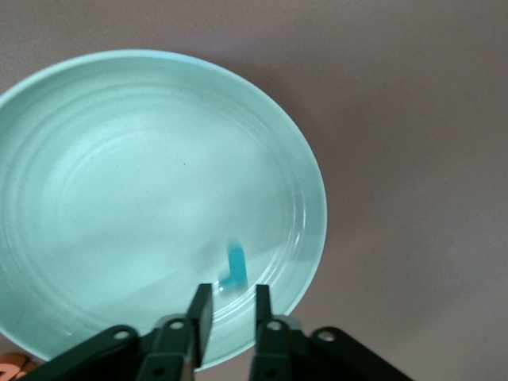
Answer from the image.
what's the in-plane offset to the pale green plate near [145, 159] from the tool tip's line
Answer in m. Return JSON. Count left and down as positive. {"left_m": 0.052, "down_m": -0.077}
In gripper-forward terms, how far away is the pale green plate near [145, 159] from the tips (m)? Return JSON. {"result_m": 0.021}
